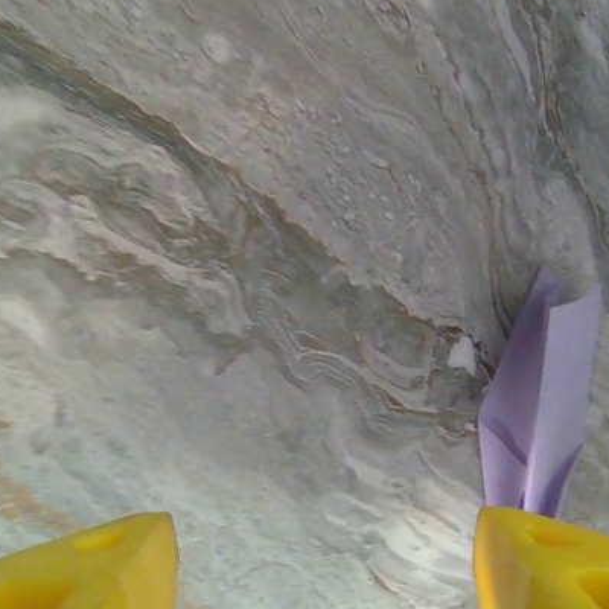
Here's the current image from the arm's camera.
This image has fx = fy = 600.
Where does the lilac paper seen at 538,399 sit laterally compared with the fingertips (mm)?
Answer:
Right: 104mm.
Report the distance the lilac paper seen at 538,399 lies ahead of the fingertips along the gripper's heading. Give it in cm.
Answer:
17.2cm.
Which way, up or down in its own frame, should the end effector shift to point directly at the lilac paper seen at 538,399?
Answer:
Down.
